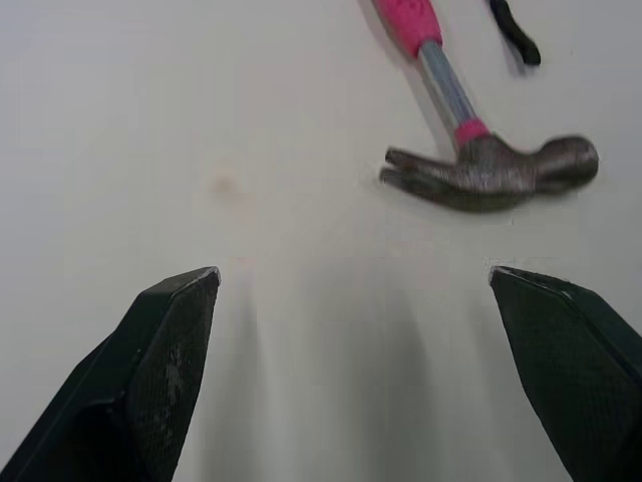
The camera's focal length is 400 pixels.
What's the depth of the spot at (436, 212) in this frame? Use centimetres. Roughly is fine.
About 14 centimetres.

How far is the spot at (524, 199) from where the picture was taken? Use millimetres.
Around 134 millimetres.

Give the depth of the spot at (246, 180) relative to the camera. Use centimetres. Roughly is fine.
That's 15 centimetres.

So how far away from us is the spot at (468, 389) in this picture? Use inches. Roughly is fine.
5 inches, roughly.

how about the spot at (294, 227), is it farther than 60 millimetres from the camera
Yes

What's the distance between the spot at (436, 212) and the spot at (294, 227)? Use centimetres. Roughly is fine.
About 5 centimetres, straight-line.

